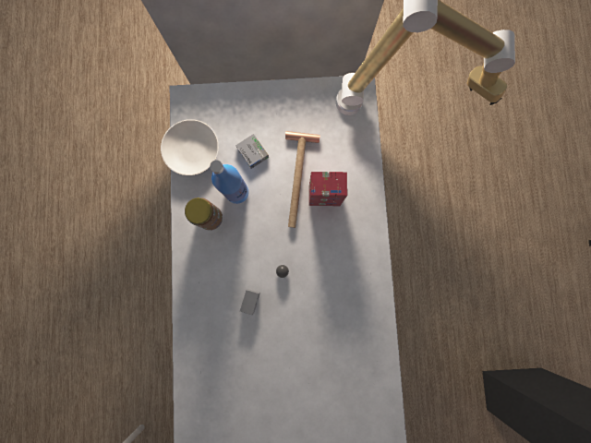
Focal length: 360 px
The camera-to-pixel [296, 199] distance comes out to 1.13 m.
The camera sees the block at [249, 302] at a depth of 1.07 m.
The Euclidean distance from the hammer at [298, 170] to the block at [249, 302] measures 0.43 m.
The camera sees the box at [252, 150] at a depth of 1.15 m.
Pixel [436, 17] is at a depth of 0.72 m.
